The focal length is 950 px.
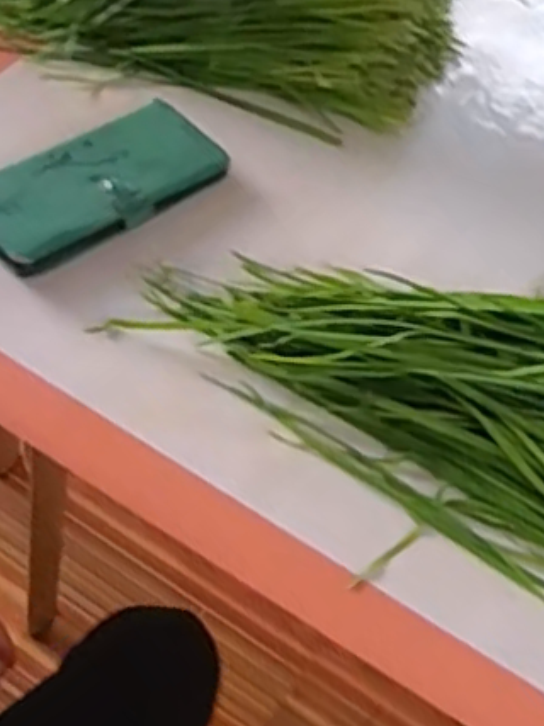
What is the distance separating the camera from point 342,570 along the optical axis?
460mm

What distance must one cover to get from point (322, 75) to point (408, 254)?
5.67 inches

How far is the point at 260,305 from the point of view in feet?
1.766

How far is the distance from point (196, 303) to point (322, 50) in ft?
0.699

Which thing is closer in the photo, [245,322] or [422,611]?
[422,611]

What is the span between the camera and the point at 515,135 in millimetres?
686

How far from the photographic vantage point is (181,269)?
1.850 ft

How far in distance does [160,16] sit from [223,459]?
1.113 feet

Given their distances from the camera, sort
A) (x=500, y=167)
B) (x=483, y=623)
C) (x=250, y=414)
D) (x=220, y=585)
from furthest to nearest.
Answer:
1. (x=220, y=585)
2. (x=500, y=167)
3. (x=250, y=414)
4. (x=483, y=623)

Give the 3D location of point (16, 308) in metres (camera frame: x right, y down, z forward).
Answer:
(-0.144, -0.030, 0.533)

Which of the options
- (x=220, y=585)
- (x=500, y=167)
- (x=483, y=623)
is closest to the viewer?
(x=483, y=623)

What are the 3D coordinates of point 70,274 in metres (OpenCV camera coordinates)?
(-0.118, -0.051, 0.553)

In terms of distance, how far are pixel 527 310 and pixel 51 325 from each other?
26.2cm

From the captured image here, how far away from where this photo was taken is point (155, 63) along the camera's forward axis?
26.70 inches

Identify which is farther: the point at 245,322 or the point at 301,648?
the point at 301,648

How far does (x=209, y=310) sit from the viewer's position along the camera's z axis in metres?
0.544

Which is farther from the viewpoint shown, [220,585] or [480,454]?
[220,585]

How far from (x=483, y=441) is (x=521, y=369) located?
0.140 ft

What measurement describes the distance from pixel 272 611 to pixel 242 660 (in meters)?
0.070

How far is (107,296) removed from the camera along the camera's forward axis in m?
0.544

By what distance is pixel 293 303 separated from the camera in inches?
21.07

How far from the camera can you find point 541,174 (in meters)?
0.665

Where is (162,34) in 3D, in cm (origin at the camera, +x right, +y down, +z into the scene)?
(-7.6, -22.6, 66.7)
